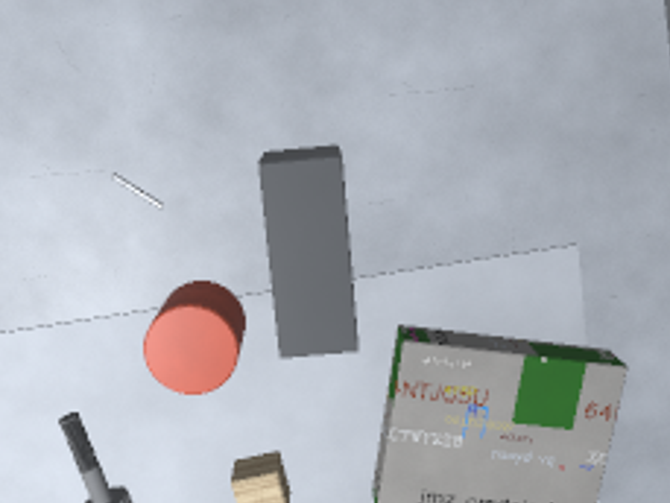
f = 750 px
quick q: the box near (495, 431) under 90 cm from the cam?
yes
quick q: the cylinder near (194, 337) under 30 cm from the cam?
no
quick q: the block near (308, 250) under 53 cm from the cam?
yes
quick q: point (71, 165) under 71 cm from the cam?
yes
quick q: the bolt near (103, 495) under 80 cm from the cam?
yes
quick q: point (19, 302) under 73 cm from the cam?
yes
